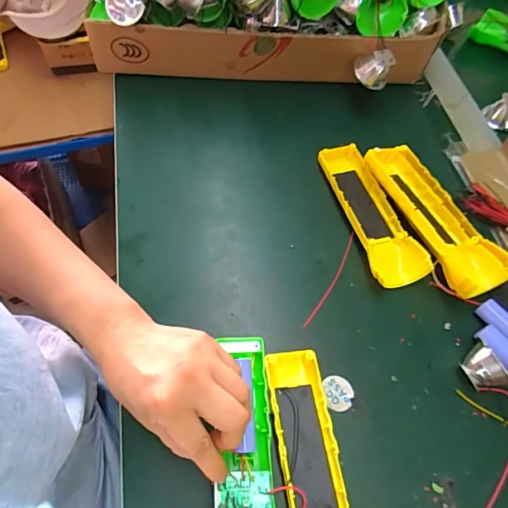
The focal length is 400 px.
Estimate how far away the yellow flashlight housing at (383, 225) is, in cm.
39.9
